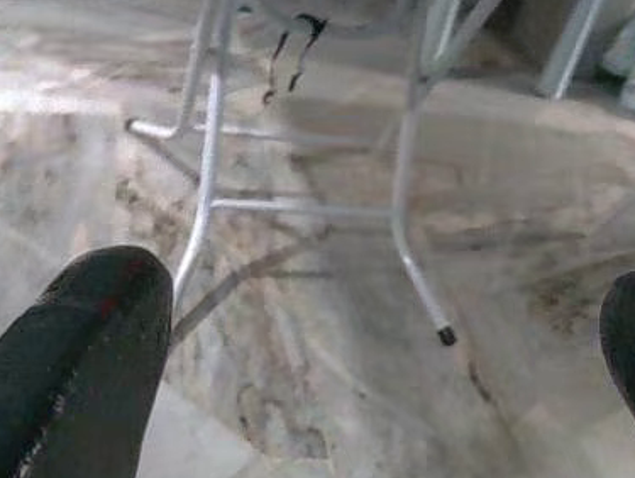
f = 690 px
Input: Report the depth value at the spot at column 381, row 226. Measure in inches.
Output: around 53 in
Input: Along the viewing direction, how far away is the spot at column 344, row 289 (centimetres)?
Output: around 120 cm
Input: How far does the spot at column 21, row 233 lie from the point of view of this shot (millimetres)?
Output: around 1125 mm
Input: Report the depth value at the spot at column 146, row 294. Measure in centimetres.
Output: around 8 cm
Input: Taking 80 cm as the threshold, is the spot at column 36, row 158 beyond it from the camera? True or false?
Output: true
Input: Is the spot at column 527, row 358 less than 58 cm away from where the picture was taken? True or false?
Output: false
